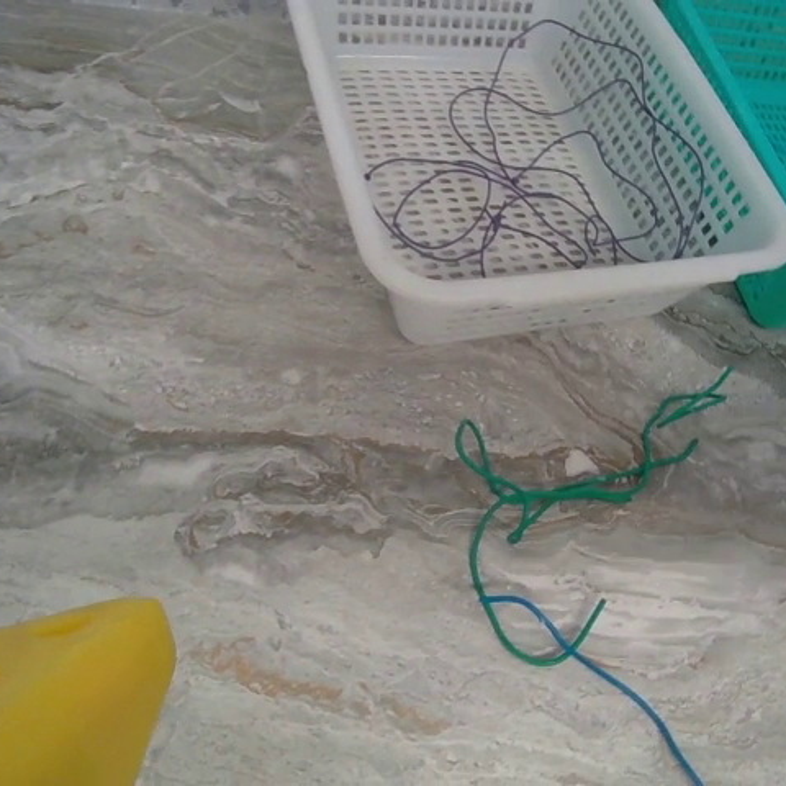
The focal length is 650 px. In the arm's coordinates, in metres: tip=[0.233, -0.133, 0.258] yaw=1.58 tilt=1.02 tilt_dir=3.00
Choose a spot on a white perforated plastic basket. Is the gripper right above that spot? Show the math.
White perforated plastic basket: pixel (442, 302)
Where the gripper would land: (359, 739)
Gap right in the image ≈ 0.011 m
Gap up in the image ≈ 0.172 m
Image right, in the arm's axes = (cos(yaw), sin(yaw)) = (cos(1.58), sin(1.58)) = (-0.009, 1.000)
Image up, in the arm's axes = (-sin(yaw), cos(yaw)) = (-1.000, -0.009)
Move = gap right * image right + gap up * image up = 0.011 * (-0.009, 1.000) + 0.172 * (-1.000, -0.009) = (-0.172, 0.009) m
Goal = tip + move = (0.233, -0.133) + (-0.172, 0.009) = (0.061, -0.124) m
Distance to move = sqrt((-0.172)^2 + 0.009^2) = 0.172 m
Lined up (within 0.02 m)? 0.172 >= 0.02, so no
